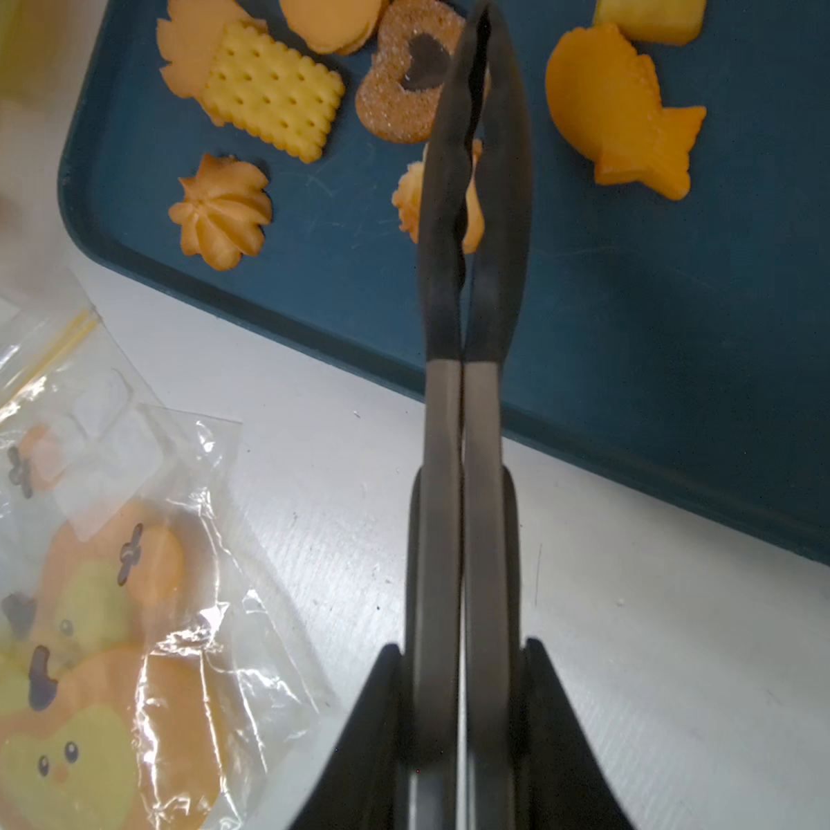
> Hey, if I nudge the gripper 20 centimeters forward, are the fingertips going to end up short of the dark blue tray at (813, 350)? Yes or no?
no
> Should the gripper translate right or left in the image frame to increase separation from the dark blue tray at (813, 350)?
left
> Judging by the camera view, is the orange fish cookie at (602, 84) farther away than 30 centimeters from the gripper's fingertips, straight-line? Yes or no?
no
> Gripper should back off from the dark blue tray at (813, 350). Down or up in the image?
down
